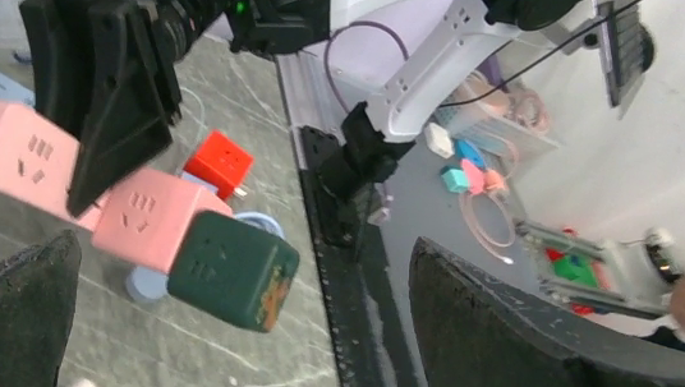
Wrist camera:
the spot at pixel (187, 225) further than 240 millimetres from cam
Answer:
Yes
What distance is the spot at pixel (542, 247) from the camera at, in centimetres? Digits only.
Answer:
112.1
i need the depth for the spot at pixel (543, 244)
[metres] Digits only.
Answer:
1.124
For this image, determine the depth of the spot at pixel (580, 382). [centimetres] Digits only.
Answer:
7.1
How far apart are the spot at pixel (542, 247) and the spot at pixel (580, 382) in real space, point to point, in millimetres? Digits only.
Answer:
1110
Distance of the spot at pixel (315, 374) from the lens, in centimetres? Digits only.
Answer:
60.2
